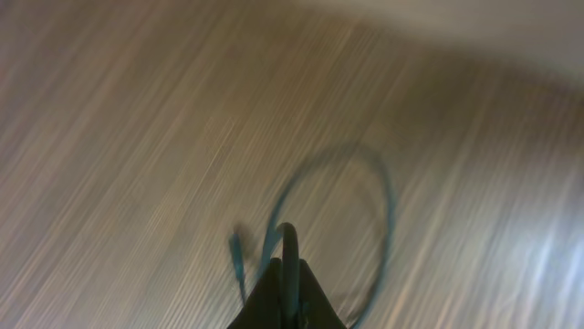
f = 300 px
Depth of pixel 211,155 from the viewer (millimetres)? Number only.
Answer:
254
Based on this photo, what's the distance between pixel 353,276 and pixel 32,315 (millimetres)? Number only.
Answer:
265
What depth does the camera see pixel 166,289 at (millimetres)? Number only.
Answer:
232
Depth of pixel 353,276 from the viewer (millimetres)? Number only.
Answer:
213
What's the camera's distance to pixel 335,199 (millimetres)? Number only.
Answer:
228
